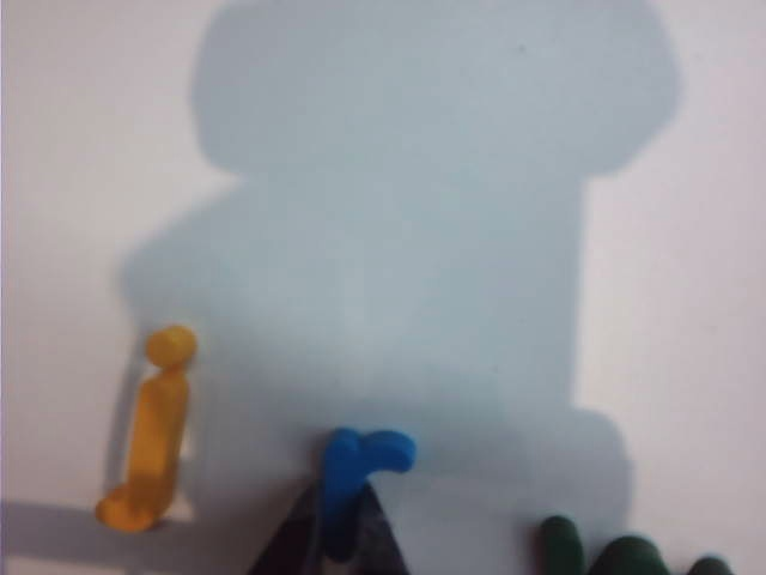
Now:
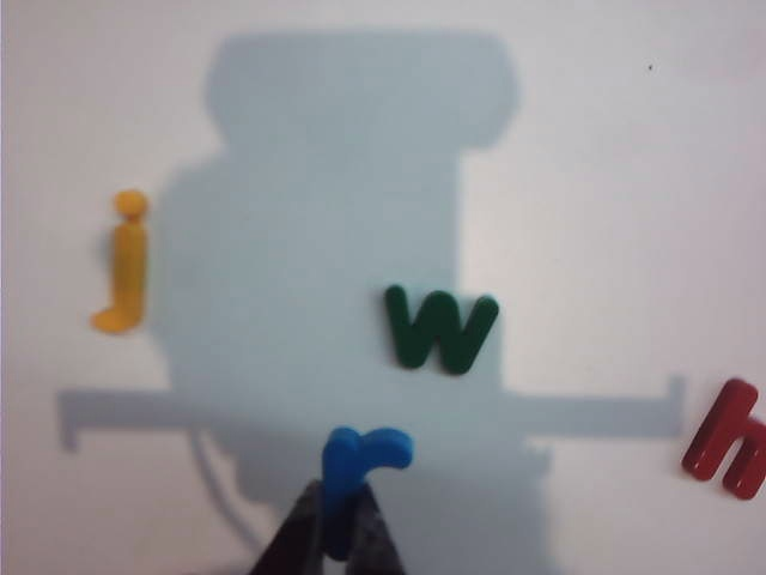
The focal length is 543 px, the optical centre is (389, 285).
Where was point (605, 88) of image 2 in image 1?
out of view
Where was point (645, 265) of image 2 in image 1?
out of view
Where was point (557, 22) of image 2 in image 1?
out of view
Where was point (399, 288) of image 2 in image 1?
[569, 531]
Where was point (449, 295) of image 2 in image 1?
[656, 555]
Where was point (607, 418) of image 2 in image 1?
out of view
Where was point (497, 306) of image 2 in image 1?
out of view
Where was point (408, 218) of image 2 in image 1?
[596, 413]
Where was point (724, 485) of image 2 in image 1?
out of view
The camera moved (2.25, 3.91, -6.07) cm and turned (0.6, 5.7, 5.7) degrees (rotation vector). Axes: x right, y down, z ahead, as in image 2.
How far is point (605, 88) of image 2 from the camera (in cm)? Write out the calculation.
Match in image 1: out of view, so can't triangulate
Depth by eye ≈ 15.0 cm
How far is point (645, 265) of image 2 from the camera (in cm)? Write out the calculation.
Match in image 1: out of view, so can't triangulate
Depth by eye ≈ 15.6 cm
